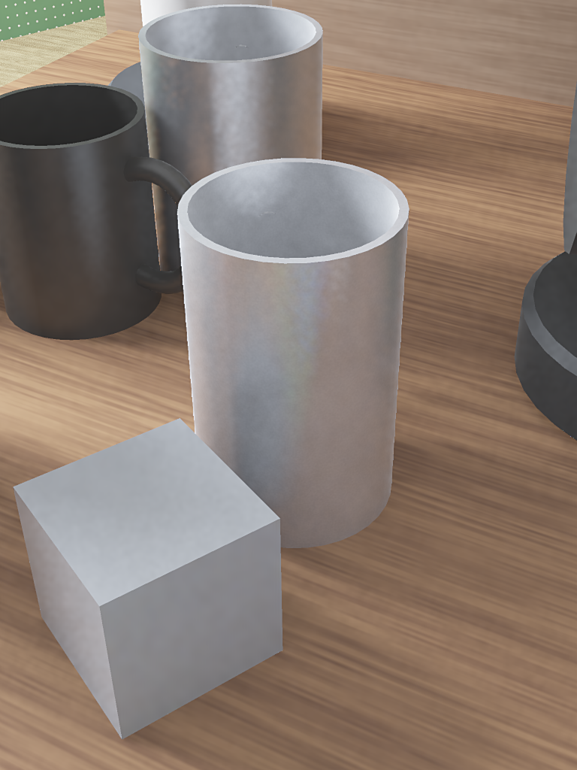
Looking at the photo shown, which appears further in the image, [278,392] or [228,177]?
[228,177]

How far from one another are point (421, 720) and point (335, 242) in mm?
160

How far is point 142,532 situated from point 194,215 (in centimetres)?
10.6

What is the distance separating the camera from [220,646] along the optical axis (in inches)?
12.04

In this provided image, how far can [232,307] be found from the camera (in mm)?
310

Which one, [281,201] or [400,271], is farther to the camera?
[281,201]

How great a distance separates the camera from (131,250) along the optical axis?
1.496 feet

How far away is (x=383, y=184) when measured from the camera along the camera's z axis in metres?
0.336

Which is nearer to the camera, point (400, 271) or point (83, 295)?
point (400, 271)

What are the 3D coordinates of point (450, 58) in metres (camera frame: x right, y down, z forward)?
(0.109, -0.220, 0.705)

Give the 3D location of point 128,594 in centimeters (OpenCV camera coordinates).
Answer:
(-4.1, 5.4, 27.1)

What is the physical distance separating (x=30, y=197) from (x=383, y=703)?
0.246 m

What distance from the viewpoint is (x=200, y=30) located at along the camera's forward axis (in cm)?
48.9

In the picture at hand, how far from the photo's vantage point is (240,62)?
1.391ft

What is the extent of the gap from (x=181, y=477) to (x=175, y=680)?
2.30 inches

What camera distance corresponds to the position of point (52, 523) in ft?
0.957

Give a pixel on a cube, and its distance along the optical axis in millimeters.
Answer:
[154, 571], 277 millimeters

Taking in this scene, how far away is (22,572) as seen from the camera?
35.3 centimetres
